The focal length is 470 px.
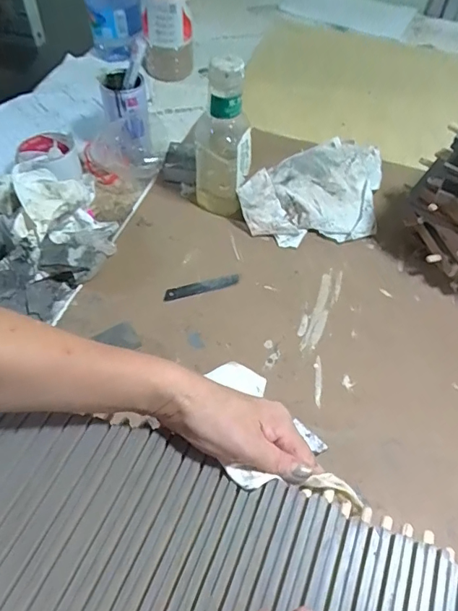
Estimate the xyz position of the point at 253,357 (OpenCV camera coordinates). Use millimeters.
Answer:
(28, 58, 530)

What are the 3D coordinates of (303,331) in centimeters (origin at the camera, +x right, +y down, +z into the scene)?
(8.8, 3.1, 55.7)

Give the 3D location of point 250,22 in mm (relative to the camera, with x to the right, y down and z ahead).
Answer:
(50, -662, 1100)

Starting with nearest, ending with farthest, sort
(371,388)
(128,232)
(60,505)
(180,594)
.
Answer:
(180,594), (60,505), (371,388), (128,232)

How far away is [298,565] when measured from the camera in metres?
0.306

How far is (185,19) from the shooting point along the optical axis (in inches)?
32.67

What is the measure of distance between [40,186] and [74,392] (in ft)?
1.204

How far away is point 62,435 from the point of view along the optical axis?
355 millimetres

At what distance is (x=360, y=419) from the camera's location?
49.8 centimetres

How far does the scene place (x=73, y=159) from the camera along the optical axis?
26.40 inches

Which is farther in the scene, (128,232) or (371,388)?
(128,232)

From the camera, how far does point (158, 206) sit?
2.185 ft

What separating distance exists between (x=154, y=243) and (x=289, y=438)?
1.151 ft

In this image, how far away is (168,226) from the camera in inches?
25.05

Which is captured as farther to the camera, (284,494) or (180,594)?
(284,494)

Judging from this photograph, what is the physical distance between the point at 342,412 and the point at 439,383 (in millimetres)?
118

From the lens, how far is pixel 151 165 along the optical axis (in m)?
0.703

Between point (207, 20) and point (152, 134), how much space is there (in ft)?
1.056

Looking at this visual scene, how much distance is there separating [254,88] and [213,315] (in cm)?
56.2

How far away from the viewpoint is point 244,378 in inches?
18.08

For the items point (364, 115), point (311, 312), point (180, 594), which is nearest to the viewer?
point (180, 594)

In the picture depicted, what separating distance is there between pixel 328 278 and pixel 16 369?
1.330 feet
